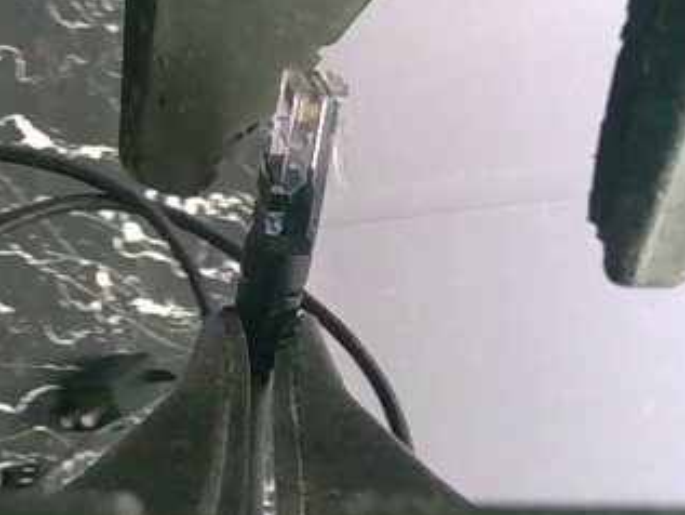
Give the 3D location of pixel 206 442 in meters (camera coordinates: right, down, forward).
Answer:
(-0.013, 0.018, 0.091)

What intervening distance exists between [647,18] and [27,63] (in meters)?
0.479

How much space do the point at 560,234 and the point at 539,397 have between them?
13.1cm

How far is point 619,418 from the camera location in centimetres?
73.8

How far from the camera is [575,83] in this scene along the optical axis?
2.565 ft

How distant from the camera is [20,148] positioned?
49.2 cm

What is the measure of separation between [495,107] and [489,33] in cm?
6.7

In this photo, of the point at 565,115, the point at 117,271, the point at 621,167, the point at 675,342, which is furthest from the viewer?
the point at 565,115

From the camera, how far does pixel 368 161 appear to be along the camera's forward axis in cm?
83.9

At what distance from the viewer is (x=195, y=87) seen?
0.136 m

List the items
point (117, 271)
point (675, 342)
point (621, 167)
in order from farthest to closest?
point (675, 342)
point (117, 271)
point (621, 167)

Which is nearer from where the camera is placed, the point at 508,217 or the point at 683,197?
the point at 683,197

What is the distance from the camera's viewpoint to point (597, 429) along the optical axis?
0.742m

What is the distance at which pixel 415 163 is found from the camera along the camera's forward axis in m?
0.822

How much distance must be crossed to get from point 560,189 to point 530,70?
0.348ft

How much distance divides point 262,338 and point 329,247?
0.709 metres

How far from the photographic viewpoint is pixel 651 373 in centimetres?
73.4

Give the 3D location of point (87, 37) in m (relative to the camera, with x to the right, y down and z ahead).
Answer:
(-0.160, -0.137, 0.570)

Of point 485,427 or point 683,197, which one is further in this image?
point 485,427

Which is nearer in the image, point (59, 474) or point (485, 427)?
point (59, 474)

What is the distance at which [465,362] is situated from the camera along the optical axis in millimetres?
784

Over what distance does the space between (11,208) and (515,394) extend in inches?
17.42

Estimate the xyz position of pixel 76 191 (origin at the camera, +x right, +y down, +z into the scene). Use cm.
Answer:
(-15.6, -3.9, 53.7)
